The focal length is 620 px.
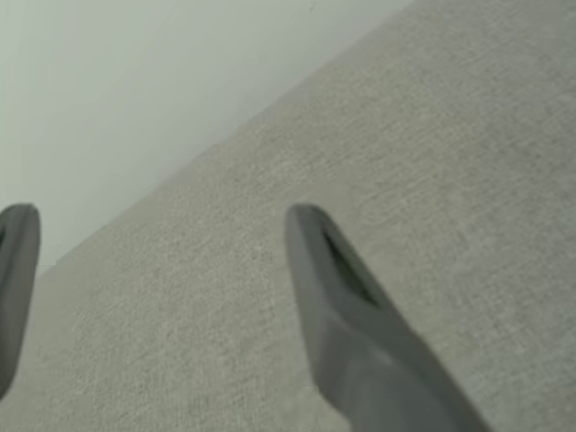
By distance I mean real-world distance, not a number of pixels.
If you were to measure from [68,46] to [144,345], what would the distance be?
39.0 cm

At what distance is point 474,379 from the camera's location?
0.744ft

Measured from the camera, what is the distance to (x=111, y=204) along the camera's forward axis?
725 millimetres

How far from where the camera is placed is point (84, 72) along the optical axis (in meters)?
0.623

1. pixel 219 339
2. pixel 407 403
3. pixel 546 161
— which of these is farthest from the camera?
pixel 219 339

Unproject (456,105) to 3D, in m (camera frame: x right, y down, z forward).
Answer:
(0.080, -0.055, 0.322)

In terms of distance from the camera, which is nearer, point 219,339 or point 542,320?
point 542,320

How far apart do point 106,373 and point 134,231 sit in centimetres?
14.0

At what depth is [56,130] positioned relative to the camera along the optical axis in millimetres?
659

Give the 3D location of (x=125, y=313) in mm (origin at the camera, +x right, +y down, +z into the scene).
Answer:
(-102, 62, 381)

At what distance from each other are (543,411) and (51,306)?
0.368 metres

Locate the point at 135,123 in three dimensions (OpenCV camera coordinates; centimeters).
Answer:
(-16.9, -10.4, 66.7)

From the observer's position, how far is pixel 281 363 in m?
0.276

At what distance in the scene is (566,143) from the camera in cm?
26.8

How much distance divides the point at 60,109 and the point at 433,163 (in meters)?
0.474

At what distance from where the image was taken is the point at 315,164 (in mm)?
362

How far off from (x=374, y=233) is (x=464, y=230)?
0.137 feet

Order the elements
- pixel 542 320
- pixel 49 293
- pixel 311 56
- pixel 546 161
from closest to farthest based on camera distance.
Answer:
pixel 542 320, pixel 546 161, pixel 49 293, pixel 311 56

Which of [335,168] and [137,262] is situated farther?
[137,262]

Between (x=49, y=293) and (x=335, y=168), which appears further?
(x=49, y=293)

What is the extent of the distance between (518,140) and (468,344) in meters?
0.097

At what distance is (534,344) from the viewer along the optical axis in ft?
0.735

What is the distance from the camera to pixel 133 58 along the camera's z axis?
62.2 centimetres
